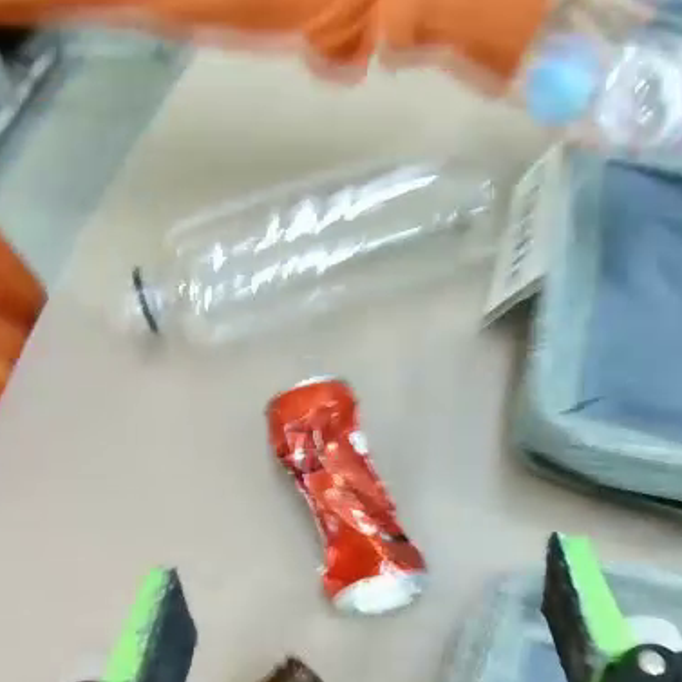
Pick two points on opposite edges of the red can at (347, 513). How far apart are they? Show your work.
Actual size ~ 12.9 cm
Edge pixels: (294, 388), (389, 611)
Size in pixels = sqrt((389 - 294)**2 + (611 - 388)**2) = 242 px
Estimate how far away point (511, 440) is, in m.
0.385
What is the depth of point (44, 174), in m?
1.665
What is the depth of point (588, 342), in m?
0.394
